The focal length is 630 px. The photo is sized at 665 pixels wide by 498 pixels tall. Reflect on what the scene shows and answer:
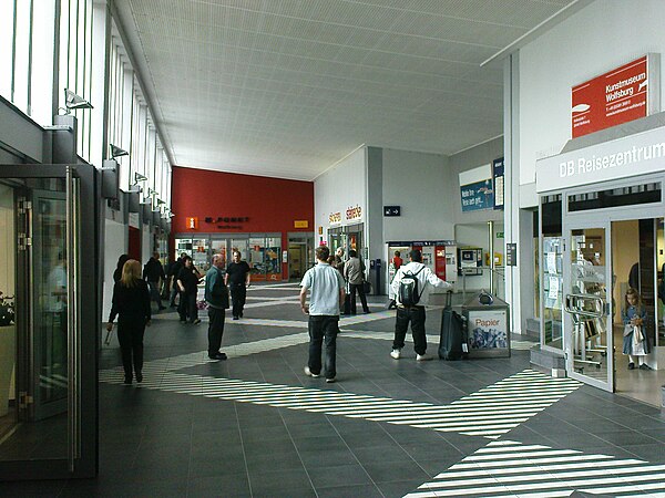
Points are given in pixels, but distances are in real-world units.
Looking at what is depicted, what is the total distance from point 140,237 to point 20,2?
10.1m

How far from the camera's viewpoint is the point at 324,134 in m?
19.0

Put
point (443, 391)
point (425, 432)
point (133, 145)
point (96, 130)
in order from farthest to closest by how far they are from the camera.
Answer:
point (133, 145)
point (96, 130)
point (443, 391)
point (425, 432)

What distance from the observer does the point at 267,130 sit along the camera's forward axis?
63.5ft

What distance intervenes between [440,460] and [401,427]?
2.76 feet

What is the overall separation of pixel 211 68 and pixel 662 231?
9.29 metres

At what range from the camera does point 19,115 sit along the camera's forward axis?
6.11 metres

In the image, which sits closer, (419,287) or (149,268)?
(419,287)

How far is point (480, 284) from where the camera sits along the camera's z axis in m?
20.5

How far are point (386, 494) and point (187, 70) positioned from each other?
40.3 ft

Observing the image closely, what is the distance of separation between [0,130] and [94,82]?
586 centimetres

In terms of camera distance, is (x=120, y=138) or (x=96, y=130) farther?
(x=120, y=138)

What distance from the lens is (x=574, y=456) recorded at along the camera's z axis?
14.3 feet

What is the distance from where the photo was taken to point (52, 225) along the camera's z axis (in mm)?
4234

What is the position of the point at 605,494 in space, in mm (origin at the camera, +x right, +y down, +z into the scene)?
(1596, 1434, 3676)

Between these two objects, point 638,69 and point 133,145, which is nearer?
point 638,69

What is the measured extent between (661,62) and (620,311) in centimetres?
503

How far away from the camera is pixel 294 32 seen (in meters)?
10.4

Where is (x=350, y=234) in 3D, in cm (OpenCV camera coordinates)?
(64, -52, 2203)

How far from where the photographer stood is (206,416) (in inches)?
217

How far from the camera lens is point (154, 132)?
22.1m

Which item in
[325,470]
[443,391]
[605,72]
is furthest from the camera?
[605,72]

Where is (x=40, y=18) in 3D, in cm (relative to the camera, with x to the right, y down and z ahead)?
(-348, -275, 750)
